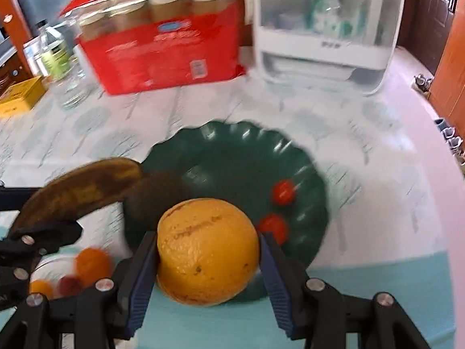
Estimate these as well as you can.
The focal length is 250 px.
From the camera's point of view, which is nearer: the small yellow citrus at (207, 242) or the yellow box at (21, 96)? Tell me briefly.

The small yellow citrus, it seems.

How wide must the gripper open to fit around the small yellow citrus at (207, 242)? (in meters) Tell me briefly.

The small yellow citrus at (207, 242): about 0.047 metres.

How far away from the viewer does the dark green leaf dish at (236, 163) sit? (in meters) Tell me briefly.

Approximately 0.320 metres.

